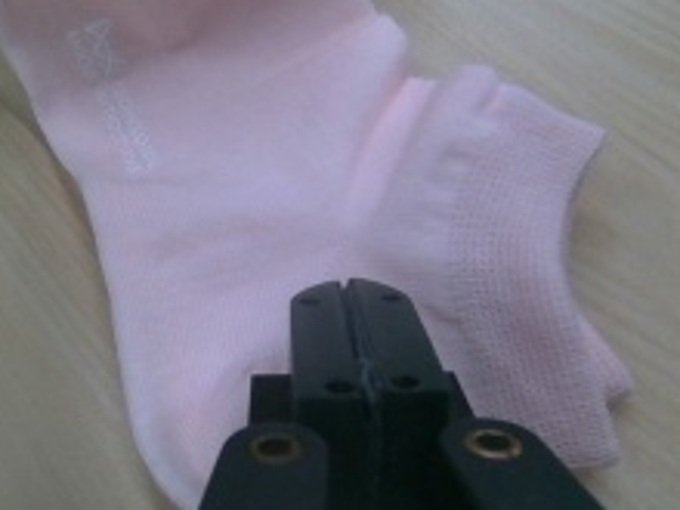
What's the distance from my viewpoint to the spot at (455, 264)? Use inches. 3.9in
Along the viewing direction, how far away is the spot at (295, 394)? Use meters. 0.072m
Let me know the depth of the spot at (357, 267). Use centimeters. 10.7cm
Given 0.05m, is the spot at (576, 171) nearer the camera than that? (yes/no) no
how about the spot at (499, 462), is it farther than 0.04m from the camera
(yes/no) yes
